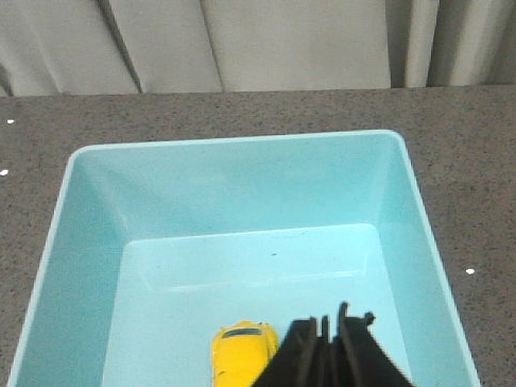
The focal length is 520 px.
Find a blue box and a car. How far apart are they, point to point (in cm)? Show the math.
Blue box: pixel (177, 239), depth ≈ 45.0 cm
Car: pixel (243, 346), depth ≈ 34.7 cm
Offset in the image plane ≈ 10.0 cm
Depth offset = 45.0 - 34.7 = 10.3 cm
Distance = √(offset in the image plane² + depth offset²) = √(10.0² + 10.3²) = 14.4 cm
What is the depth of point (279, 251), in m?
0.45
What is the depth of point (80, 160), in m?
0.37
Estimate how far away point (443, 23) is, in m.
0.56
